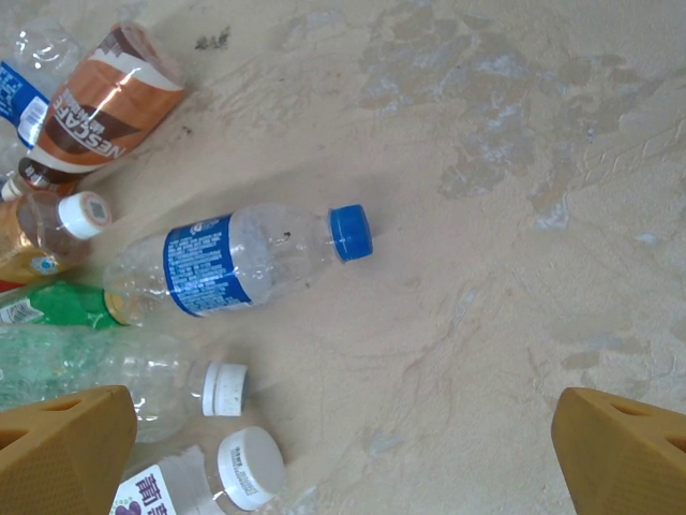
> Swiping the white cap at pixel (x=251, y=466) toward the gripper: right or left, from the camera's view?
Right.
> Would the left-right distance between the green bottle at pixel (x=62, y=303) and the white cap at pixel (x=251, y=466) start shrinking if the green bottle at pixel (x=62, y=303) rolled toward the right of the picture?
Yes.
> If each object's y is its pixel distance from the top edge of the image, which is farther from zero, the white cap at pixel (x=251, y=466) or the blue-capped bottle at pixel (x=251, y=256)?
The white cap.
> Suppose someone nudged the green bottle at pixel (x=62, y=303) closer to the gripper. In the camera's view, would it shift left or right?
Right.
